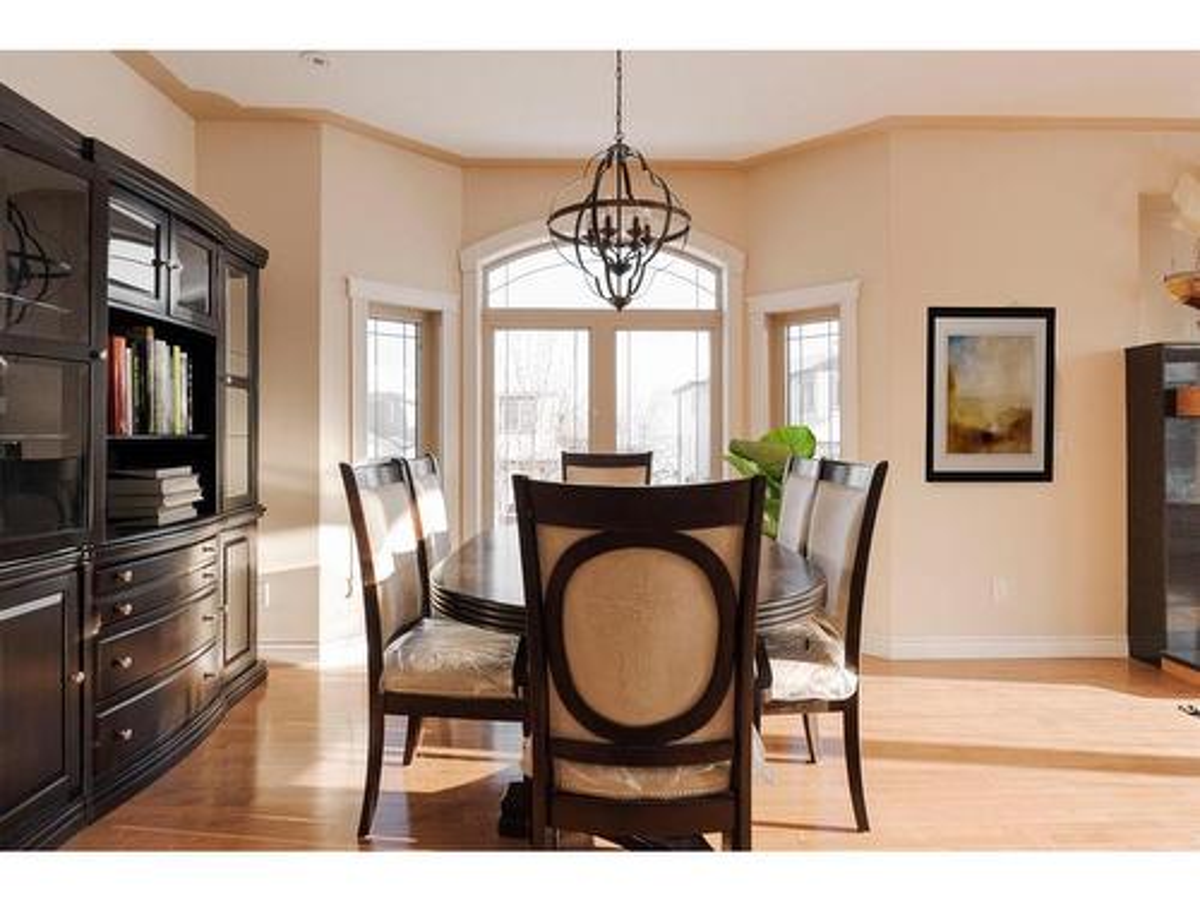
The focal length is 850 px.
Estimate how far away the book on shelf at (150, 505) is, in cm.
307.2
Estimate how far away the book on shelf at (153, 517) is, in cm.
307.5
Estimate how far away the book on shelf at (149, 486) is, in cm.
308.0
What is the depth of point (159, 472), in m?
3.105
